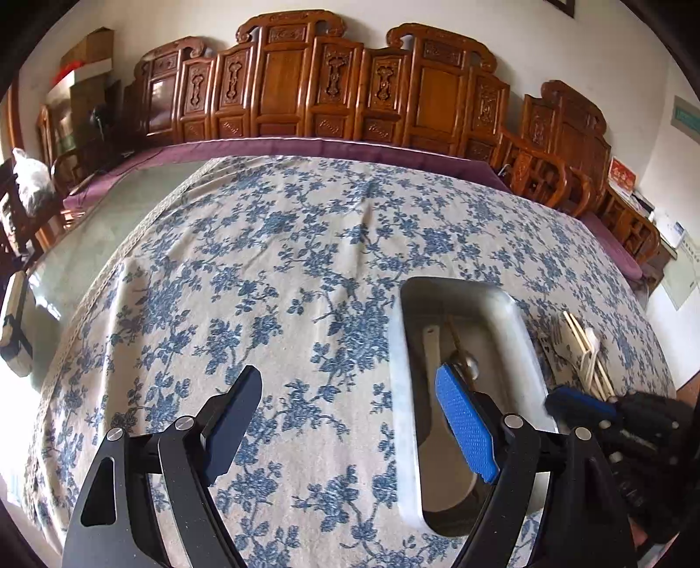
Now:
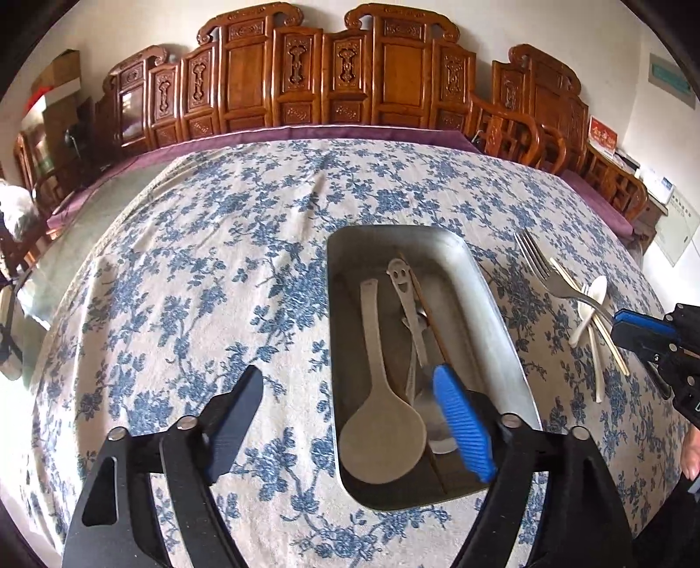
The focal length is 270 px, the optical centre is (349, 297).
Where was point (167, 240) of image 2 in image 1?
[208, 253]
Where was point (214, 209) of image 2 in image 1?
[259, 226]
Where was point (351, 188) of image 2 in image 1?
[398, 223]
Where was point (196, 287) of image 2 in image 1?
[246, 313]
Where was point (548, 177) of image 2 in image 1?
[571, 222]
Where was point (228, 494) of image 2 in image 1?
[289, 526]
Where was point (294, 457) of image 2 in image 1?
[356, 491]
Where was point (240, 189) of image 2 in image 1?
[285, 207]
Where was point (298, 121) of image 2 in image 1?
[330, 134]
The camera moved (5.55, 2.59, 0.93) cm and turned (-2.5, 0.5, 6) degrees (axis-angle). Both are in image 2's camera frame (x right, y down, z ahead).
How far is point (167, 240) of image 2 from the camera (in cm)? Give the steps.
Same point in image 1: (208, 253)
Lens distortion: too large to triangulate
Estimated depth ≈ 29.8 cm
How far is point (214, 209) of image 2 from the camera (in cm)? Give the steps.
Same point in image 1: (259, 226)
Lens distortion: too large to triangulate
Estimated depth ≈ 34.1 cm
